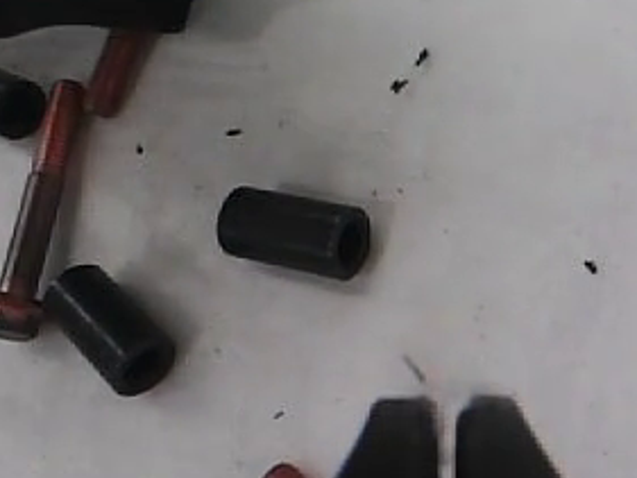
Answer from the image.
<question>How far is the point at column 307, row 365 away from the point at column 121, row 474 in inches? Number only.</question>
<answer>2.2</answer>
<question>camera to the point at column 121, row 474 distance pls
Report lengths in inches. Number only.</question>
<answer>11.5</answer>
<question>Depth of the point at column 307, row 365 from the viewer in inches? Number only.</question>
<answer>10.8</answer>
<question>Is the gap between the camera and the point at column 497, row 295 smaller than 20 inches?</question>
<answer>yes</answer>
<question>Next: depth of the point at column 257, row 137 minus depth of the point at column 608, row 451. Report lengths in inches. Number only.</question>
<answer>2.7</answer>
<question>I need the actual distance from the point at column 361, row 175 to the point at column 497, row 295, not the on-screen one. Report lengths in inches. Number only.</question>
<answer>2.0</answer>
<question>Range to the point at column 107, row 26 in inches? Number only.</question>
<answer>12.2</answer>
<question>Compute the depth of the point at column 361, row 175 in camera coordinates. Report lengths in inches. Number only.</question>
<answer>11.1</answer>
